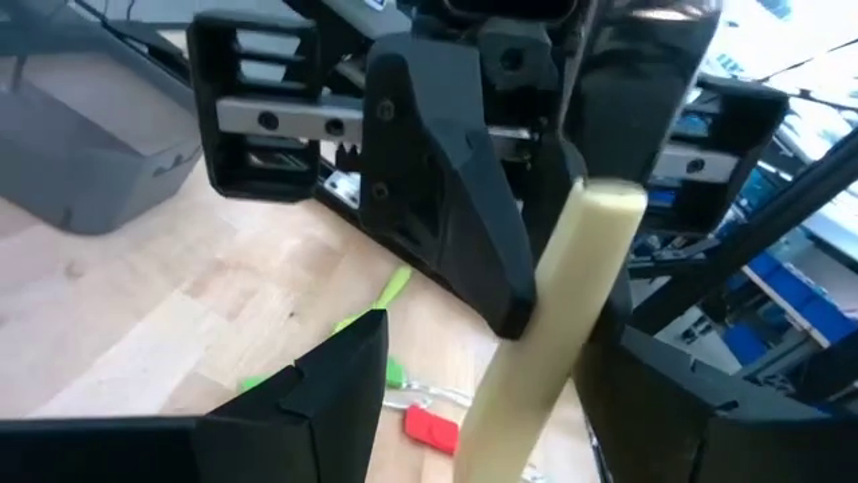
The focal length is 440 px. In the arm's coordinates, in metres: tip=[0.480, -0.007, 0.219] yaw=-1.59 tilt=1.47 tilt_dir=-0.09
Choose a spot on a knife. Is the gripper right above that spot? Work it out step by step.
Knife: at (563, 295)
Spot straight below the gripper: (472, 321)
Error right in the image ≈ -0.005 m (measured parallel to the ground, though from here the point appears right of the landing spot)
Error up in the image ≈ -0.027 m (measured parallel to the ground, though from here the point appears above the landing spot)
Image right, in the arm's axes = (cos(yaw), sin(yaw)) = (cos(-1.59), sin(-1.59)) = (-0.019, -1.000)
Image up, in the arm's axes = (-sin(yaw), cos(yaw)) = (1.000, -0.019)
Move = error right × image right + error up × image up = -0.005 × (-0.019, -1.000) + (-0.027) × (1.000, -0.019) = (-0.027, 0.006) m
New position = tip + move = (0.480, -0.007) + (-0.027, 0.006) = (0.453, -0.001) m
Distance to move = √((-0.027)² + 0.006²) = 0.028 m
Lined up (within 0.02 m)? 0.028 ≥ 0.02, so no
